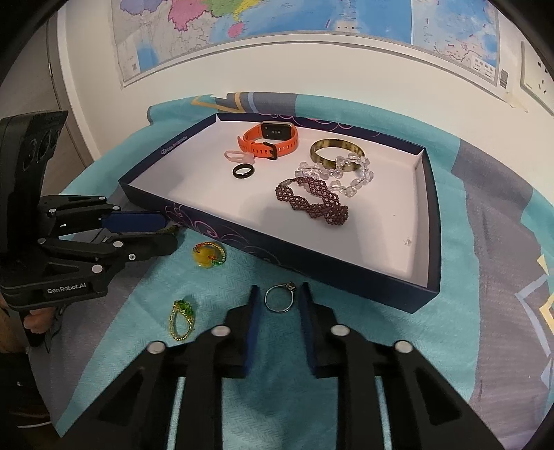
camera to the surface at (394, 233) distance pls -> Approximately 15.0 centimetres.
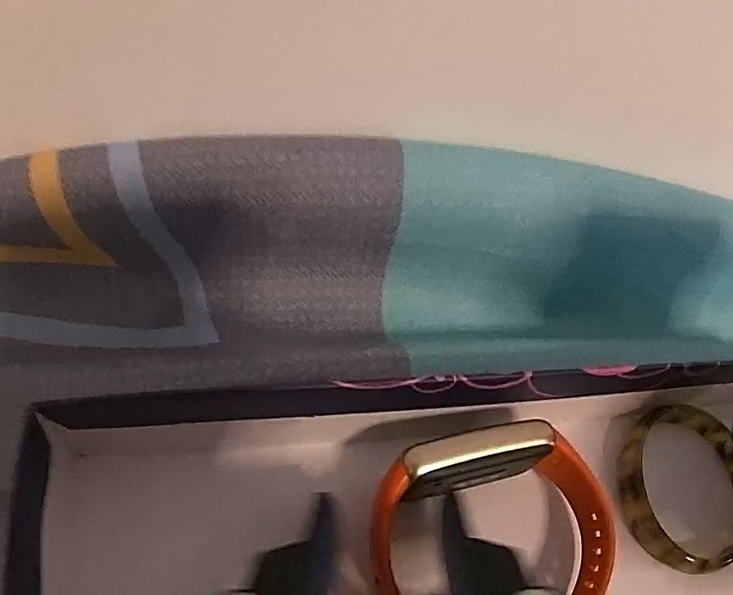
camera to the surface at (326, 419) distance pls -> Approximately 12.7 centimetres.
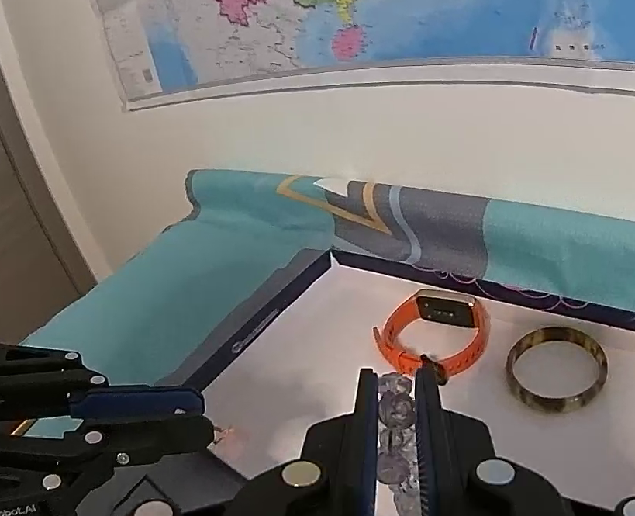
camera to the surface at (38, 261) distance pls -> Approximately 131.4 centimetres.
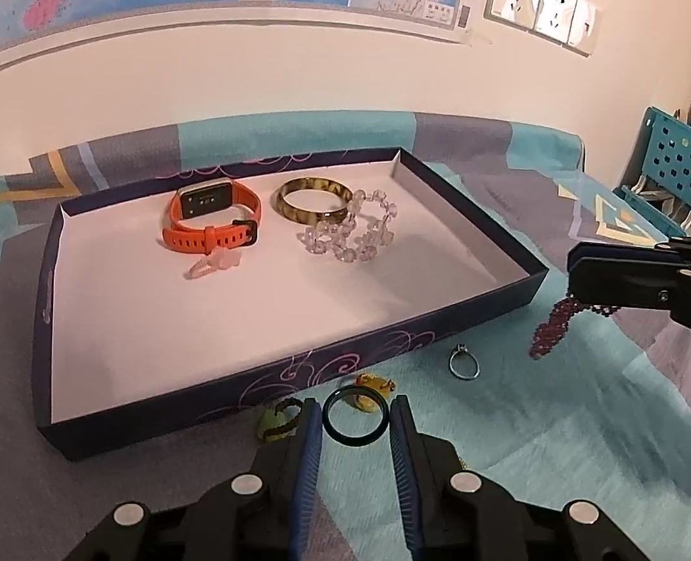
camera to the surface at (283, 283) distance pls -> Approximately 23.6 centimetres.
